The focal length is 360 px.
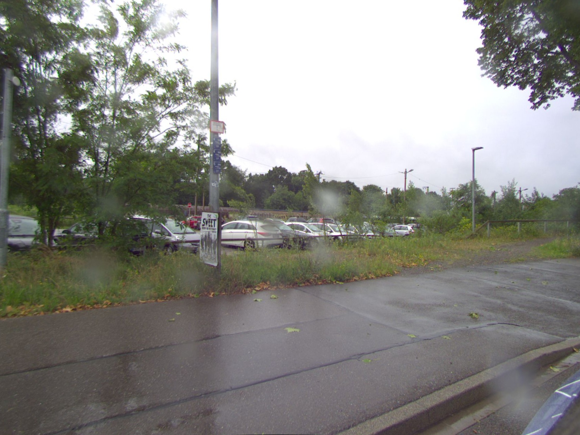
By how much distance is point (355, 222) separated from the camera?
73.0 ft

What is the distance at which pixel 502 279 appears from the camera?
7694 millimetres

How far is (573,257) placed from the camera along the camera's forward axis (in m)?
11.8

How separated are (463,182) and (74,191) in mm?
28649

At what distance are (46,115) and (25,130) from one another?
2.02 ft

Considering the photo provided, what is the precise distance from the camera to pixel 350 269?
24.1 feet

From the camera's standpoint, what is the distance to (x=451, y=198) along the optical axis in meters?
28.8

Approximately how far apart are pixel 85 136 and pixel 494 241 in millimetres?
16132

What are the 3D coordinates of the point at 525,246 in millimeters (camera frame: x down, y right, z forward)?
(1118, 9418, 14747)

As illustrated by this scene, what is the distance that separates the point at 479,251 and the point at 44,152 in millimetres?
12993

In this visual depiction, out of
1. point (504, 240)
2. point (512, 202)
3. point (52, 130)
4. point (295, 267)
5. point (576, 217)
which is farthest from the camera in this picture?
point (512, 202)

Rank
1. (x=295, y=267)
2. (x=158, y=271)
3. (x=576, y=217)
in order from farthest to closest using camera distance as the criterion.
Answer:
(x=576, y=217) → (x=295, y=267) → (x=158, y=271)

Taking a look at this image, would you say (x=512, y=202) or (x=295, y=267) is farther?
(x=512, y=202)

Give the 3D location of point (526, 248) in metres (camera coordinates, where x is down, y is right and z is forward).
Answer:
(1.13, 8.92, 13.96)

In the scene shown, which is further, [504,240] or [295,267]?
[504,240]

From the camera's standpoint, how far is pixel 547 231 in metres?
21.7

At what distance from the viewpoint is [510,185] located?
31318mm

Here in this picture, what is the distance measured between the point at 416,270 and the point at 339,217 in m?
15.2

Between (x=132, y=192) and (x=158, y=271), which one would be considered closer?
(x=158, y=271)

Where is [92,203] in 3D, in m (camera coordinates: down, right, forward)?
(-0.32, -4.66, 8.31)

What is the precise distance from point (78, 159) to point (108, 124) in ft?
4.17

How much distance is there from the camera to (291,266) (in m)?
6.90

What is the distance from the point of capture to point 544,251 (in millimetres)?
12974
